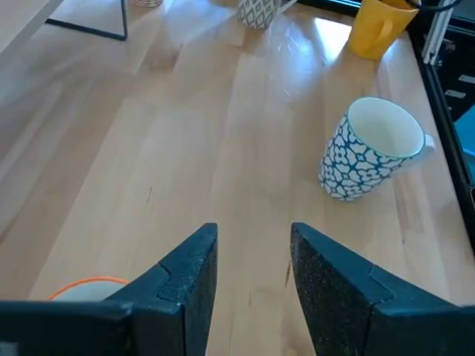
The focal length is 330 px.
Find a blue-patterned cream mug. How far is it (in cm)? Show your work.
Position in the image: (373, 160)
Endpoints: (346, 112), (386, 178)
Apparent size = √((386 - 346)² + (178 - 112)²) = 77 px
True size ≈ 8.2 cm
Depth = focal length · true size / apparent size = 330 · 8.2 / 77 = 35.1 cm
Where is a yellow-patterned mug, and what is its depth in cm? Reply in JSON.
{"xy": [384, 16], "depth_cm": 51.4}
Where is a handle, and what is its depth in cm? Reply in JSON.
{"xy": [281, 9], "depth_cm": 58.3}
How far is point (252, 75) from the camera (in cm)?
51.4
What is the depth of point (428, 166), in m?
0.464
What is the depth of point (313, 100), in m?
0.504
